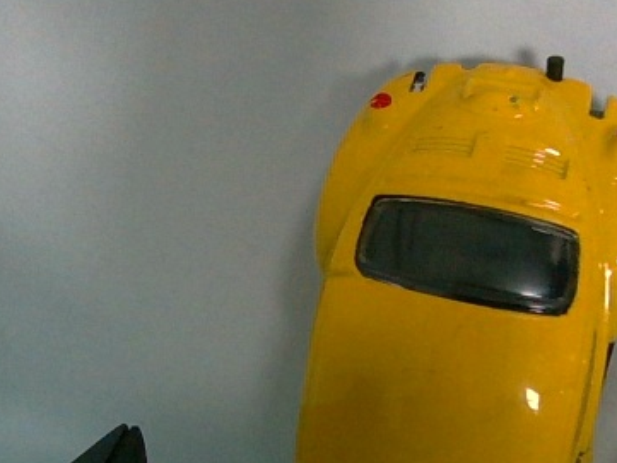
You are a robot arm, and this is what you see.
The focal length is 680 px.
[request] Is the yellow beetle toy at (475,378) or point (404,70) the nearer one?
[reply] the yellow beetle toy at (475,378)
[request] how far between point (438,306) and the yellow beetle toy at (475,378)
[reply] 0.9 centimetres
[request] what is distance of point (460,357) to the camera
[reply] 7.8 centimetres
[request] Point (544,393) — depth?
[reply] 7.6 centimetres
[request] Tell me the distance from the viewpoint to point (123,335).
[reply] 14.2 centimetres
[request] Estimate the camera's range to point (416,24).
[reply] 10.9 centimetres
